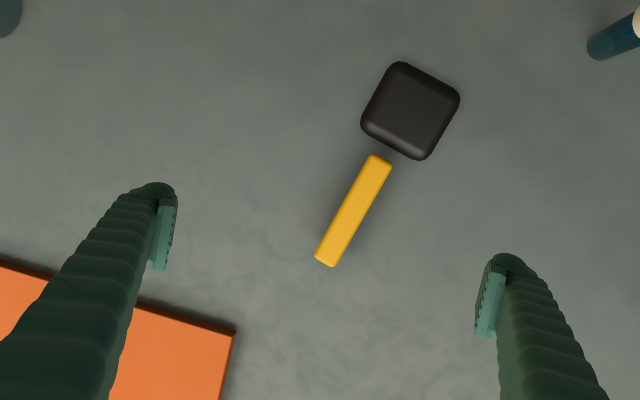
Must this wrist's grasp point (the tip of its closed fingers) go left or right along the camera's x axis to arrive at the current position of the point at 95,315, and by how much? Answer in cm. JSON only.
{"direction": "left", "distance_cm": 6.0}

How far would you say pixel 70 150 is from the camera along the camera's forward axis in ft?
1.684

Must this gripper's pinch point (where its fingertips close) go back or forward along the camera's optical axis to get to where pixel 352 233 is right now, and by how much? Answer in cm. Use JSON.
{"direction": "forward", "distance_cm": 14.6}

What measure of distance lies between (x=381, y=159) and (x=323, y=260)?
0.110 metres

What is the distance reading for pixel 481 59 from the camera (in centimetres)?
44.3

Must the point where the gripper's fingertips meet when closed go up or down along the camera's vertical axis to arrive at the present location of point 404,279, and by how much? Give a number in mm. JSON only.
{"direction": "down", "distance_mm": 46}

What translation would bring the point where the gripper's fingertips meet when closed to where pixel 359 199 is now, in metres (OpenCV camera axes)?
(0.032, -0.034, 0.140)

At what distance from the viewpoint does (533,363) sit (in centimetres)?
14.9

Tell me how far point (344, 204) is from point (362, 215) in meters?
0.020

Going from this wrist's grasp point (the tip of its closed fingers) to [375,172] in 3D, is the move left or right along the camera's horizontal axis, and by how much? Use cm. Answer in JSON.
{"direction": "right", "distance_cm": 4.6}

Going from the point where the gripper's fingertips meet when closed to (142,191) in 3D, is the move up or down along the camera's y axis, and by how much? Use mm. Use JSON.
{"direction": "up", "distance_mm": 39}

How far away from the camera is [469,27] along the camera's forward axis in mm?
441

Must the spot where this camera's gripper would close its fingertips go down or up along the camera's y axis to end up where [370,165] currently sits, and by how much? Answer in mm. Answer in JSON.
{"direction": "up", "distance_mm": 66}

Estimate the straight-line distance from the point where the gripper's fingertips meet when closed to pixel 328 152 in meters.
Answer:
0.190

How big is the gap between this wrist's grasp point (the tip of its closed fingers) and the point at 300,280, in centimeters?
19.9

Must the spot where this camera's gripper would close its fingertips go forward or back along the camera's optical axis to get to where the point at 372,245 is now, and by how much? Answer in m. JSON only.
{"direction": "forward", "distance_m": 0.176}

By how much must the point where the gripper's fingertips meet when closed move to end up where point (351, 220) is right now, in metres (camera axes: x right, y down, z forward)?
(0.025, -0.015, 0.143)

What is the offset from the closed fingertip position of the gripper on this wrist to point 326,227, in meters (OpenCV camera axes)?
(0.002, -0.006, 0.181)

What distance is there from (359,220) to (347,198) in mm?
23

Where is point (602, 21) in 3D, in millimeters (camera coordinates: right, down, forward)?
(252, -159, 425)
